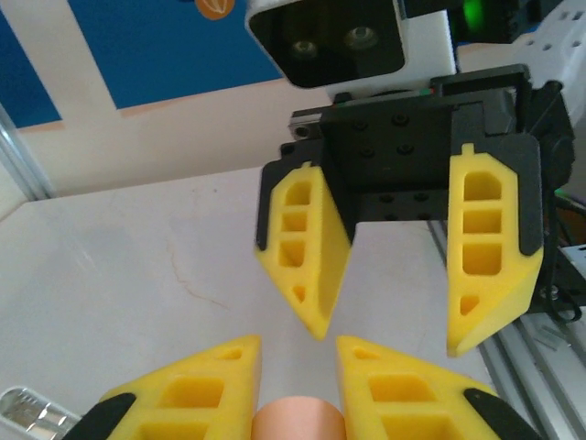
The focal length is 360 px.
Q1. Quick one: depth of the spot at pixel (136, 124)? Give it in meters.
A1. 0.654 meters

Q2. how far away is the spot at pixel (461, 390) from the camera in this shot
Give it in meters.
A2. 0.063 meters

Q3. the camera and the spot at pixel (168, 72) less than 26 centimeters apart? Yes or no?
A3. no

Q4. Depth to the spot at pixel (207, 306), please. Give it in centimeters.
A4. 37.1 centimeters

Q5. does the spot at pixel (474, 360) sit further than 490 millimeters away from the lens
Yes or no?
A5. no

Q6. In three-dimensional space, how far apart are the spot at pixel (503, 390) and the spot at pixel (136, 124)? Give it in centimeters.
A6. 66.1 centimeters

